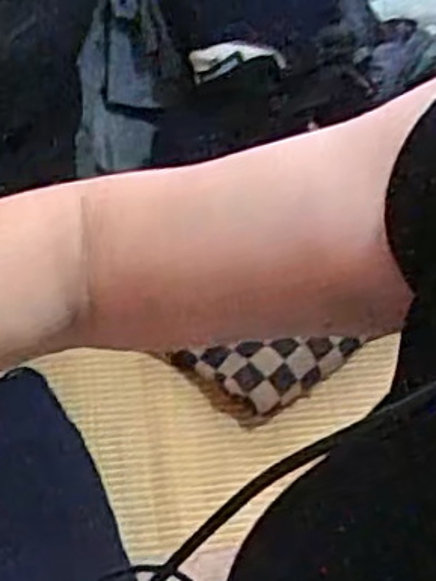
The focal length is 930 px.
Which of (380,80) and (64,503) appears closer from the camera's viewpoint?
(64,503)

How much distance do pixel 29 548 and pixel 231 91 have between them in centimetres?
58.5

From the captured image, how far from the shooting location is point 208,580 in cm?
93.4

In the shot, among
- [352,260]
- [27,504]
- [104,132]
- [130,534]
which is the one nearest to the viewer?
[352,260]

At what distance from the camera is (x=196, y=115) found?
1154mm

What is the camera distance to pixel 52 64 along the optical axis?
114.4cm

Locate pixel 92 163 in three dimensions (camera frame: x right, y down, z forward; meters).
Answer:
(-0.153, -0.154, 1.144)

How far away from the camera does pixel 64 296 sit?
376 mm

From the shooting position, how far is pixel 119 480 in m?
1.035

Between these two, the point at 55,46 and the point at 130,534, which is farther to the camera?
the point at 55,46

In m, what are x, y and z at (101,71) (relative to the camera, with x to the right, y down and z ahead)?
(-0.134, -0.251, 1.086)

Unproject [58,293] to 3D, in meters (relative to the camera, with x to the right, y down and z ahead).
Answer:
(-0.065, 0.001, 0.375)

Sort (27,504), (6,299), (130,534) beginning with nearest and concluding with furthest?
1. (6,299)
2. (27,504)
3. (130,534)

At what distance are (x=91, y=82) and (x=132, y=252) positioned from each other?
29.87 inches

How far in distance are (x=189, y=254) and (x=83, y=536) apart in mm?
641

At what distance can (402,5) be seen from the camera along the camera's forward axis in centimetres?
135.4

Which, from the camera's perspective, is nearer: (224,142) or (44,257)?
(44,257)

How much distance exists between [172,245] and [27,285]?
0.200 feet

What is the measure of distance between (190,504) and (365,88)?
0.542 m

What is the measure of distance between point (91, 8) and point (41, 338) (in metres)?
0.833

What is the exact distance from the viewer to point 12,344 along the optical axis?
1.239ft

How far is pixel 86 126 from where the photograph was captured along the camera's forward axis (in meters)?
1.113

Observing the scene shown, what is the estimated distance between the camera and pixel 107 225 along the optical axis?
385mm
